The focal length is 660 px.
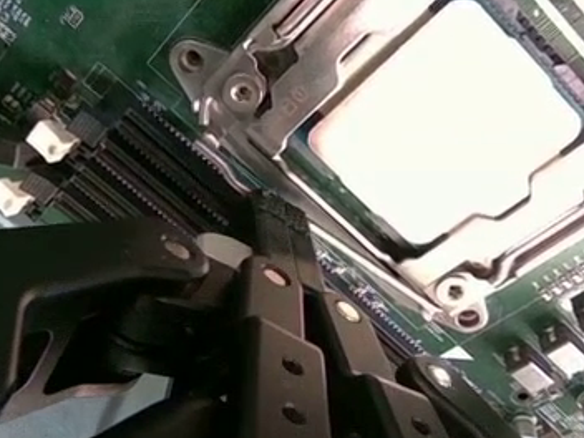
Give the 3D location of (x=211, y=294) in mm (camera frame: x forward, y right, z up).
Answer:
(117, -14, -14)

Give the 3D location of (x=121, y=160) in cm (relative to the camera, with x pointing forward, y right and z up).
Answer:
(15.5, -4.1, 1.4)

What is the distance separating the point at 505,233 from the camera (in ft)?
0.502

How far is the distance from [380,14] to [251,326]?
67mm

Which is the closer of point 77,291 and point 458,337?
point 77,291

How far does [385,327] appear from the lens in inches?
6.95

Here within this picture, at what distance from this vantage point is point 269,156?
15.2 centimetres

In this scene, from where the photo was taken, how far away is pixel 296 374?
0.093 meters

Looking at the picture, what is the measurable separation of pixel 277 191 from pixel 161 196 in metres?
0.029

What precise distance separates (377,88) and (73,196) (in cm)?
8.0

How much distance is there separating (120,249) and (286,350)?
0.032 meters

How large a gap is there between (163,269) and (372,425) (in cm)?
4.1

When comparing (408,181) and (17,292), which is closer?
(17,292)

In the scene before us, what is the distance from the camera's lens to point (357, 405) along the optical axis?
10.0 cm

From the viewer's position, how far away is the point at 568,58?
13.7 cm

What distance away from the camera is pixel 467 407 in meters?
0.114

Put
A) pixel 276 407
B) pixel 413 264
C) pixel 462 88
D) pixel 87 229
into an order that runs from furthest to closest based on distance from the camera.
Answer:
pixel 413 264 > pixel 462 88 > pixel 87 229 > pixel 276 407

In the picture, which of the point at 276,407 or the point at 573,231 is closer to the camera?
the point at 276,407

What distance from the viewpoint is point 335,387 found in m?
0.108

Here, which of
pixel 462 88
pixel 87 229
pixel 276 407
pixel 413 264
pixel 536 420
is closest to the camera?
pixel 276 407

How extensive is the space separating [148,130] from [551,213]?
9.1 centimetres

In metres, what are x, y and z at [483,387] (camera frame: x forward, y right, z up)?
(0.185, 0.053, -0.047)

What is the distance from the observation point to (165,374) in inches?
4.21
